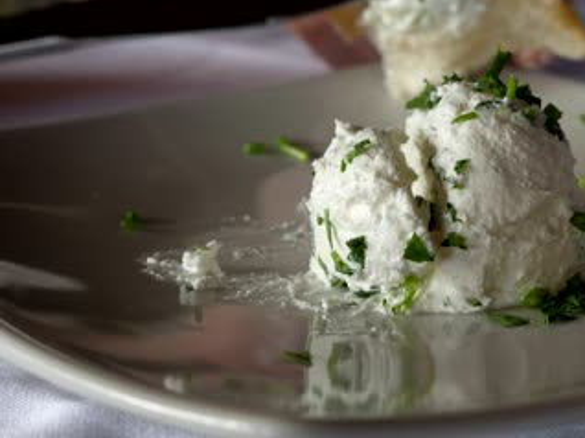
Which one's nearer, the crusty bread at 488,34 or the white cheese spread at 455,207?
The white cheese spread sits closer.
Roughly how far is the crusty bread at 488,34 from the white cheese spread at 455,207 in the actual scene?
About 18.0 cm, straight-line.
